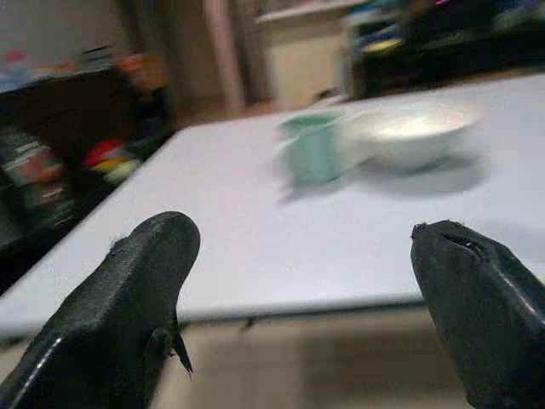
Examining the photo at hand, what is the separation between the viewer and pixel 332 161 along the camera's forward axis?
0.44 meters

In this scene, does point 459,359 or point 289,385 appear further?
point 289,385

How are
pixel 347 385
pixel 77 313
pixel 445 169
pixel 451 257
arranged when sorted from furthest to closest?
1. pixel 347 385
2. pixel 445 169
3. pixel 451 257
4. pixel 77 313

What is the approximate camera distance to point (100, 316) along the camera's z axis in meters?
0.06

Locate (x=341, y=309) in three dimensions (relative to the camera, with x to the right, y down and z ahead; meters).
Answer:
(0.049, 0.078, 0.260)

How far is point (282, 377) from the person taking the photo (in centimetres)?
89.0

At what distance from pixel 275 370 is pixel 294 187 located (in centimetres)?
64.8

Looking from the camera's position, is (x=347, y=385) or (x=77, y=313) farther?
(x=347, y=385)

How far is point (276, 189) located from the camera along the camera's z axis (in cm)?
45.6

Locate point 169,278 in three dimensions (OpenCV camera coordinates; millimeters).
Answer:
(-25, 17, 81)

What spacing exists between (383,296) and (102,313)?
232mm

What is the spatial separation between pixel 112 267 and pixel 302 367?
36.86 inches

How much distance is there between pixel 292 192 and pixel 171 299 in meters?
0.36

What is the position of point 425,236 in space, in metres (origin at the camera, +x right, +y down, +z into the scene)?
(0.040, 0.008, 0.093)

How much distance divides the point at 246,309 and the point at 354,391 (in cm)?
69.4

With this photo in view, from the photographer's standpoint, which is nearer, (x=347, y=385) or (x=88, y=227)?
(x=88, y=227)

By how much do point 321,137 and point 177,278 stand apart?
36.0cm

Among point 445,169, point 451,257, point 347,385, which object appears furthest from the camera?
point 347,385

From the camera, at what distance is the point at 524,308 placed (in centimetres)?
6.0

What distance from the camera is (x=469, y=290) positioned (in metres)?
0.07

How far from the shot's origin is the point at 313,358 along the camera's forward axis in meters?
0.92

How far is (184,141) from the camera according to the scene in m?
0.76

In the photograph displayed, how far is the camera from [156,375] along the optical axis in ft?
0.23
